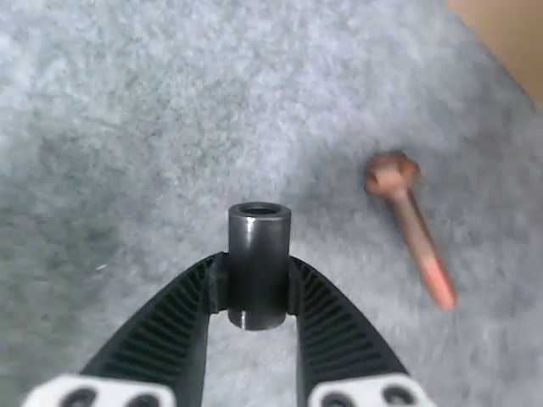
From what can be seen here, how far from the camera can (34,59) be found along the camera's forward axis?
0.130 meters

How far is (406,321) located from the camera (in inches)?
6.69

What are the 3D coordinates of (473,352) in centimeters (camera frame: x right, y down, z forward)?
(9.4, 7.0, 17.6)

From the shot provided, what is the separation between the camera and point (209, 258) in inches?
5.08

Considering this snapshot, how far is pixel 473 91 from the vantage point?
137mm

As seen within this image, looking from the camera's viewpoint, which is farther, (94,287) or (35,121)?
(94,287)

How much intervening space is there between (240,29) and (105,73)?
0.048 m

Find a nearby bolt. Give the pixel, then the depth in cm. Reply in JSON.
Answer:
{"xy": [411, 224], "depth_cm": 14.5}

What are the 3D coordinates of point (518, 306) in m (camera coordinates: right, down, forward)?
(0.109, 0.047, 0.168)

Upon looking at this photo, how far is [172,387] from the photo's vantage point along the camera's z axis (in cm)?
7.9

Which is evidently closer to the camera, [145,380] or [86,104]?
[145,380]

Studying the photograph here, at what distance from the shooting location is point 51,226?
151 mm

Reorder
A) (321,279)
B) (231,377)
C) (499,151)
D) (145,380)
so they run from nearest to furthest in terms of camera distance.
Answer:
(145,380) → (321,279) → (499,151) → (231,377)

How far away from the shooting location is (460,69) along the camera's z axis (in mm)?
134

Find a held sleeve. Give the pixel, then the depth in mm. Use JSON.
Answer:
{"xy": [259, 255], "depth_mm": 118}

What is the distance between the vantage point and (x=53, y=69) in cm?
13.1

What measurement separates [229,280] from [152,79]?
2.89 inches

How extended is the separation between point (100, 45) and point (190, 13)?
0.032 meters

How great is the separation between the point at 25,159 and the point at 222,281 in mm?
87
